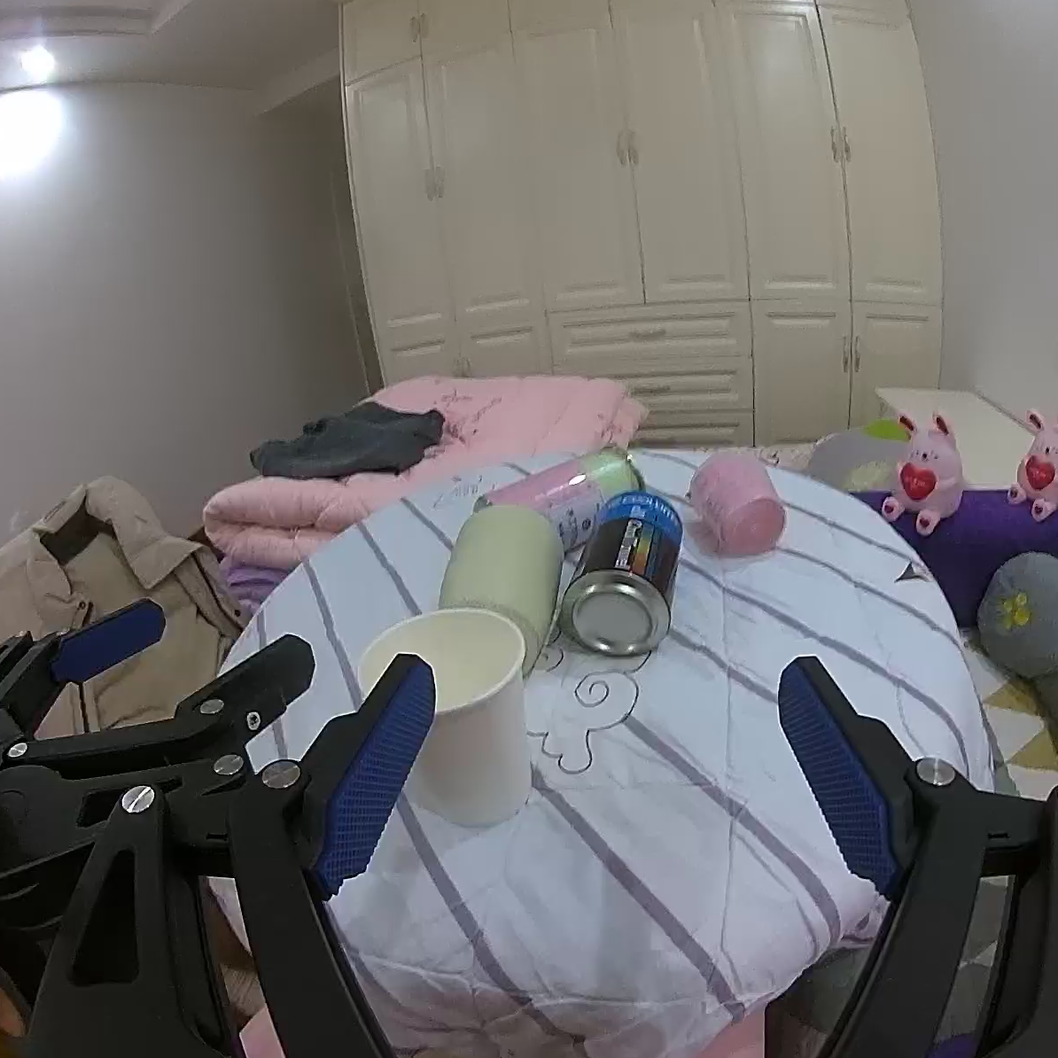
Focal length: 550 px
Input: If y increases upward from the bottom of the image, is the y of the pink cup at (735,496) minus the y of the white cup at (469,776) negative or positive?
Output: positive
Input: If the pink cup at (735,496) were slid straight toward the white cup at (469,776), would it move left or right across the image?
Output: left
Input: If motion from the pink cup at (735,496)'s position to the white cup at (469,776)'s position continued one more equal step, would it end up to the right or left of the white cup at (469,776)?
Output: left
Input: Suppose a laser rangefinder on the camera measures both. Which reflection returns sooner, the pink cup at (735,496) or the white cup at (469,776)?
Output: the white cup
